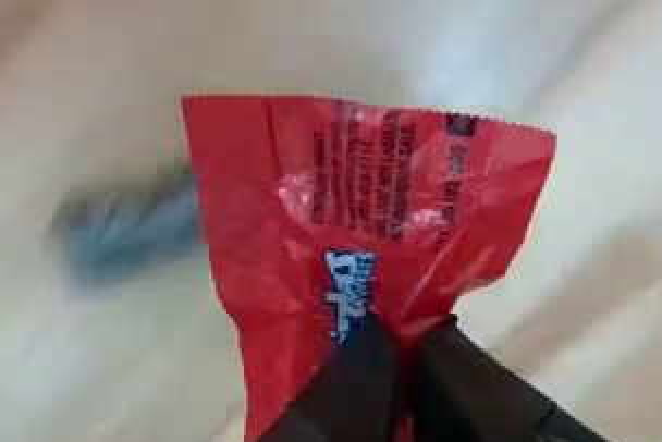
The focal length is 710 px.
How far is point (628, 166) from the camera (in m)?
0.254
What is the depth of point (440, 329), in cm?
9.9
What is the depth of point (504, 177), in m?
0.095
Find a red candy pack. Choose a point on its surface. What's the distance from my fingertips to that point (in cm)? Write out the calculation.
Where the fingertips would meet: pixel (402, 348), depth ≈ 11.0 cm
Red candy pack: pixel (366, 199), depth ≈ 9.9 cm
Ahead = object depth - fingertip depth = 9.9 - 11.0 = -1.1 cm
Right of the fingertips ≈ -0.6 cm
Down from the fingertips ≈ -2.3 cm
Distance = √(ahead² + right² + down²) = √((-1.1)² + (-0.6)² + (-2.3)²) = 2.6 cm
